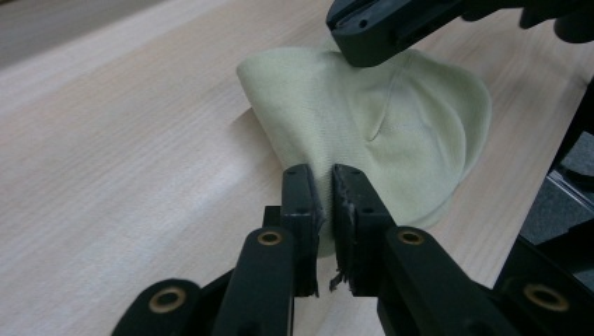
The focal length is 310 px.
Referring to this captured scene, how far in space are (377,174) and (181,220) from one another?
0.262ft

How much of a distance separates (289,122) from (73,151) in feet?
0.28

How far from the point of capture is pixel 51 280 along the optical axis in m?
0.10

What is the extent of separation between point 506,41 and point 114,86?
0.812ft

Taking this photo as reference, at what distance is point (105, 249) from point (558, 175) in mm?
1551

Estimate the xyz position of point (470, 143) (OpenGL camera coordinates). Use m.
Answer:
(0.085, 0.012, -0.149)

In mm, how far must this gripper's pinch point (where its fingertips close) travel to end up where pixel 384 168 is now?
31

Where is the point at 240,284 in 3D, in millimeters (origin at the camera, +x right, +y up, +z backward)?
(-10, -21, -55)

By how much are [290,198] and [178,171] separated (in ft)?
0.21

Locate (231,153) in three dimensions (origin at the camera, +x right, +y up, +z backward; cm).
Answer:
(-2.8, 0.7, -13.2)

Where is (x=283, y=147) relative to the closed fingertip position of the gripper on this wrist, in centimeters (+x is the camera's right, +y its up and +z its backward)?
(-1.5, 1.5, -0.2)

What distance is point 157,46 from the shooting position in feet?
0.48

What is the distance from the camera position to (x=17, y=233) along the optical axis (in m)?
0.10

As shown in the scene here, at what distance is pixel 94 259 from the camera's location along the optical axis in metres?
0.10

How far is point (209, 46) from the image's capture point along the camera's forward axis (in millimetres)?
153

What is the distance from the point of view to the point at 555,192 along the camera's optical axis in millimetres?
1154

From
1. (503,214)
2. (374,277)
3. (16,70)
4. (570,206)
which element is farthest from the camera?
(570,206)

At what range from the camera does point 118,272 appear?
0.10 metres

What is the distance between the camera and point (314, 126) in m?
0.11

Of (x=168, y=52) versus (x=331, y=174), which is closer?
(x=331, y=174)

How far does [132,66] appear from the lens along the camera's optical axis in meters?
0.14

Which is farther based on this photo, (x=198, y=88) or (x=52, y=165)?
(x=198, y=88)

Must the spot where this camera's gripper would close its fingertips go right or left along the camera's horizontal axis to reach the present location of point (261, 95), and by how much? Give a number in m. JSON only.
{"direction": "left", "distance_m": 0.023}

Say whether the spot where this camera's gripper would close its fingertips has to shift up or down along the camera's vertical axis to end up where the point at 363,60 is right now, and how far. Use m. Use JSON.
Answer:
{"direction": "up", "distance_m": 0.049}

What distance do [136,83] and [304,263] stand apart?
4.47 inches

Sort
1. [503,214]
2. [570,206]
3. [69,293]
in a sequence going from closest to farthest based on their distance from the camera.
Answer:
[69,293], [503,214], [570,206]
